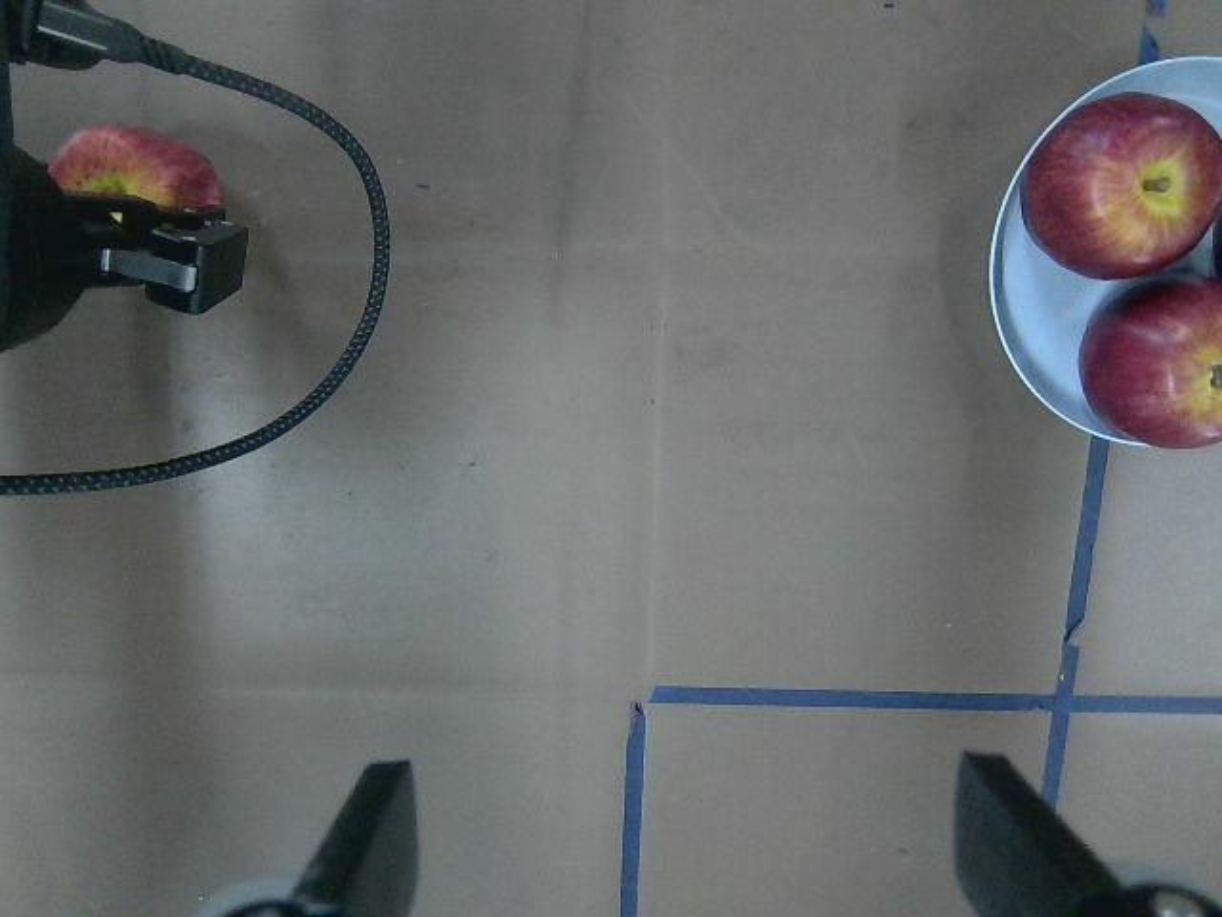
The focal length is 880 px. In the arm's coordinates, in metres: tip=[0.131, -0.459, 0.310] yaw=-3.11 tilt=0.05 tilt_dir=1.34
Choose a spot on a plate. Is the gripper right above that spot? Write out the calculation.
Plate: at (1045, 304)
Where the gripper would land: (648, 484)
Error right in the image ≈ 0.198 m
Error up in the image ≈ 0.092 m
Image right, in the arm's axes = (cos(yaw), sin(yaw)) = (cos(-3.11), sin(-3.11)) = (-1.000, -0.032)
Image up, in the arm's axes = (-sin(yaw), cos(yaw)) = (0.032, -1.000)
Move = error right · image right + error up · image up = 0.198 · (-1.000, -0.032) + 0.092 · (0.032, -1.000) = (-0.195, -0.098) m
Goal = tip + move = (0.131, -0.459) + (-0.195, -0.098) = (-0.064, -0.557) m
Distance to move = √((-0.195)² + (-0.098)²) = 0.218 m
Lined up (within 0.02 m)? 0.218 ≥ 0.02, so no
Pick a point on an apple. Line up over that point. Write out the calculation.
Apple: at (1121, 182)
Where the gripper would land: (648, 484)
Error right in the image ≈ 0.197 m
Error up in the image ≈ 0.140 m
Image right, in the arm's axes = (cos(yaw), sin(yaw)) = (cos(-3.11), sin(-3.11)) = (-1.000, -0.032)
Image up, in the arm's axes = (-sin(yaw), cos(yaw)) = (0.032, -1.000)
Move = error right · image right + error up · image up = 0.197 · (-1.000, -0.032) + 0.140 · (0.032, -1.000) = (-0.193, -0.146) m
Goal = tip + move = (0.131, -0.459) + (-0.193, -0.146) = (-0.062, -0.605) m
Distance to move = √((-0.193)² + (-0.146)²) = 0.242 m
Already lined up (within 0.02 m)? 0.242 ≥ 0.02, so no
